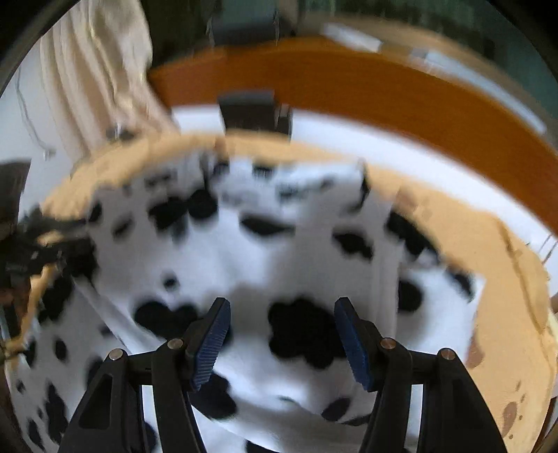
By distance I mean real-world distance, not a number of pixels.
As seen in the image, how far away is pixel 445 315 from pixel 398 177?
20.5 cm

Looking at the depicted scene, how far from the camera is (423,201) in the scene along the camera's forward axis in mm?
227

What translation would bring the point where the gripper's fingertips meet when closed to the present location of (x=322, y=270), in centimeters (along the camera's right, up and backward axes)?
(2.5, 1.8, -1.4)

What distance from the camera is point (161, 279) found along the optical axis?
14.6 cm

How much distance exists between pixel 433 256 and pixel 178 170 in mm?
312

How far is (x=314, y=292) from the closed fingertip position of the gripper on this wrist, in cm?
2.1

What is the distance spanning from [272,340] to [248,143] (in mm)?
289

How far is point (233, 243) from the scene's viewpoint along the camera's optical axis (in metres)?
0.160

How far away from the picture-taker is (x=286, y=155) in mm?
283

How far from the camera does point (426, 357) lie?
6.5 centimetres

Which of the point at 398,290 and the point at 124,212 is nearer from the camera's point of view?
the point at 398,290

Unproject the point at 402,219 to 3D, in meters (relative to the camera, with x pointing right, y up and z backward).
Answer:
(0.118, 0.023, -0.187)

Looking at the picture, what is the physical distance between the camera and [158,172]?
0.267 meters

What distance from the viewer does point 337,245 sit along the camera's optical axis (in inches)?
6.07

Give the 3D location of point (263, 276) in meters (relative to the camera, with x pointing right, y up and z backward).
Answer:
(-0.013, -0.022, -0.143)

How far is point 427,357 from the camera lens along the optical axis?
65 mm

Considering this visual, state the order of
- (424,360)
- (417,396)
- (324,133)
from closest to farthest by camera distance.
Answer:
1. (424,360)
2. (417,396)
3. (324,133)

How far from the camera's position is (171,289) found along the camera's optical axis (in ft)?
0.460

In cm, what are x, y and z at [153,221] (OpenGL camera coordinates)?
(-12.8, 2.2, -18.3)

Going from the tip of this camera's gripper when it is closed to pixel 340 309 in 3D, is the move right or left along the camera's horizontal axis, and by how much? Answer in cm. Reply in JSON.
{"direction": "right", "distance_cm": 2.9}

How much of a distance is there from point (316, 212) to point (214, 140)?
0.254 meters

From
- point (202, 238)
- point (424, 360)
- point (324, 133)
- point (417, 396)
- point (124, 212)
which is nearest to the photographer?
point (424, 360)

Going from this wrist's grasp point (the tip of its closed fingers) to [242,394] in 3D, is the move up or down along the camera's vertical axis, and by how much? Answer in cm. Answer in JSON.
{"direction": "down", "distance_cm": 5.7}

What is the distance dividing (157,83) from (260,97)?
30.5 cm

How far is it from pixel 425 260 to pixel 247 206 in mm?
170

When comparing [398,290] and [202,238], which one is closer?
[398,290]
